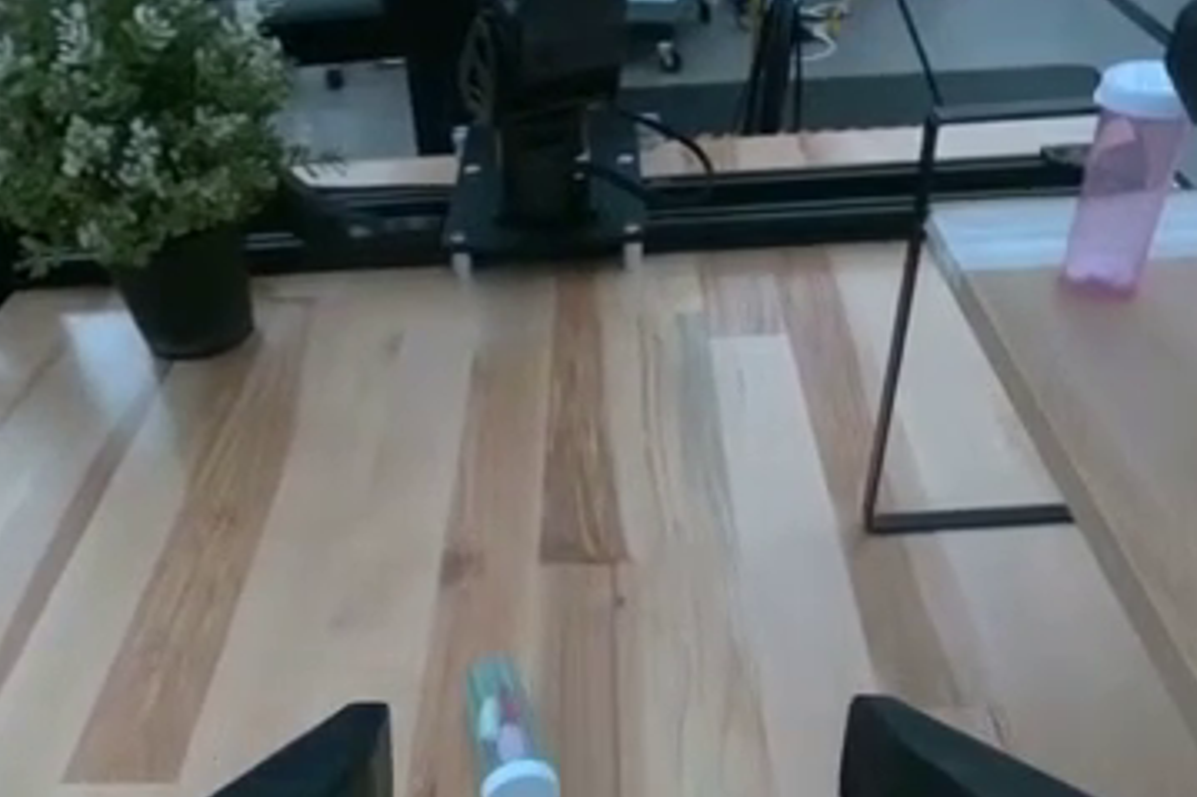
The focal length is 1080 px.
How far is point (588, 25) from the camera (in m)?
0.590
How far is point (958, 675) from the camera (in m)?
0.412
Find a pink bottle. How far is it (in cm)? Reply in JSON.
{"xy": [1141, 138], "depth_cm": 29.8}
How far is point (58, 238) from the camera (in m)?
0.534
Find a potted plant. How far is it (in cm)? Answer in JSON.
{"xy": [118, 78], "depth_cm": 49.8}
